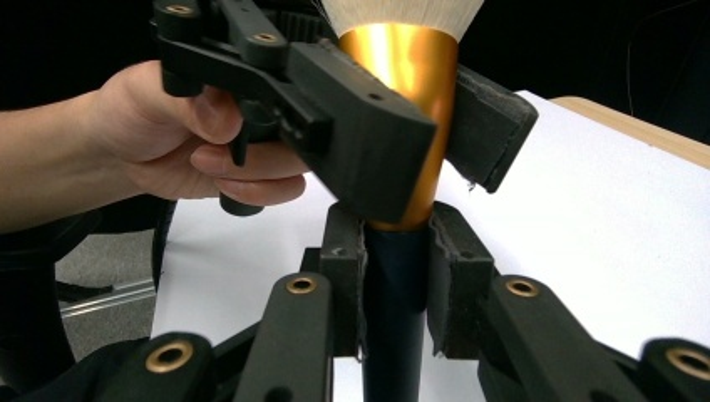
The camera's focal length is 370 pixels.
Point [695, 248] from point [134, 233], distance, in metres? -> 1.621 metres
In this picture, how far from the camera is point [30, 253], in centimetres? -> 28.1 centimetres
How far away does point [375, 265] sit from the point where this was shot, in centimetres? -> 8.2 centimetres
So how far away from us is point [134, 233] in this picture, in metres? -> 1.433 metres
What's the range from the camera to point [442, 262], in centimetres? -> 7.3 centimetres
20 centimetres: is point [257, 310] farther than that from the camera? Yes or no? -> yes
